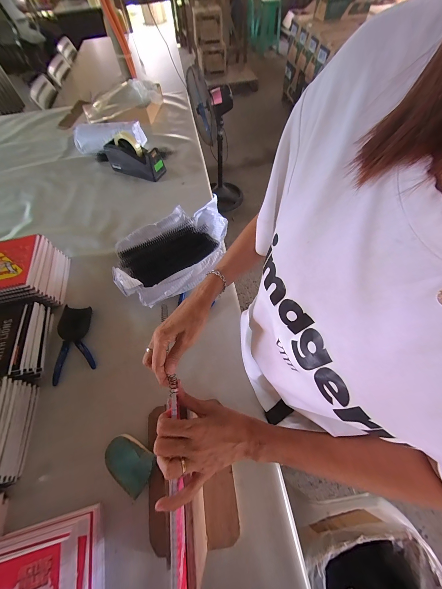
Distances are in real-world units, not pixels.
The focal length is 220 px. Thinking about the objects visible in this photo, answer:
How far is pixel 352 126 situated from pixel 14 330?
60.5 centimetres

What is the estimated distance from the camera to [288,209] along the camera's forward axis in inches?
9.87

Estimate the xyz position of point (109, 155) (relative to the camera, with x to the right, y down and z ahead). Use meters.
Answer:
(-0.392, -0.487, 0.755)

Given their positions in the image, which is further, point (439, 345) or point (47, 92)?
point (47, 92)

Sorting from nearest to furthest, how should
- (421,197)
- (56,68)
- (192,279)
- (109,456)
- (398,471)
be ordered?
(421,197) → (398,471) → (109,456) → (192,279) → (56,68)

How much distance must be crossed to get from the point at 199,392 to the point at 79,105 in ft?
4.400

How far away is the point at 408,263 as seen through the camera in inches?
6.16

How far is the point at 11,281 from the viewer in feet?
1.462

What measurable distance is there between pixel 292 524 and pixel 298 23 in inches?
109.96

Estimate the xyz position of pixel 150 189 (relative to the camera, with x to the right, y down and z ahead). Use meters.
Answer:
(-0.243, -0.359, 0.749)

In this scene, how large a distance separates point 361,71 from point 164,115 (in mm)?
1059

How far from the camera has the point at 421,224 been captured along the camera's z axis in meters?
0.146

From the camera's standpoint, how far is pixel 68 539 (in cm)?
28.7

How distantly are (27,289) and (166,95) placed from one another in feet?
3.575

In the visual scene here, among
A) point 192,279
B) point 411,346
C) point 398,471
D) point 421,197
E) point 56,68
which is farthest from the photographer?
point 56,68

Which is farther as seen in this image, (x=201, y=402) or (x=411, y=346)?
(x=201, y=402)

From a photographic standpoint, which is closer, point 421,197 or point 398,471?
point 421,197

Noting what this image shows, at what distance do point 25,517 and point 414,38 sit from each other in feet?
2.309

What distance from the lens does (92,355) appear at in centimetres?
48.0

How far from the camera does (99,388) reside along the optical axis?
450mm

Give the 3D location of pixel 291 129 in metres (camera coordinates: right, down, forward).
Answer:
(0.076, -0.180, 0.241)

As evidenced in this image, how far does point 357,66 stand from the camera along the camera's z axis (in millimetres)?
162

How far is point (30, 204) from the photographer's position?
70.9 cm
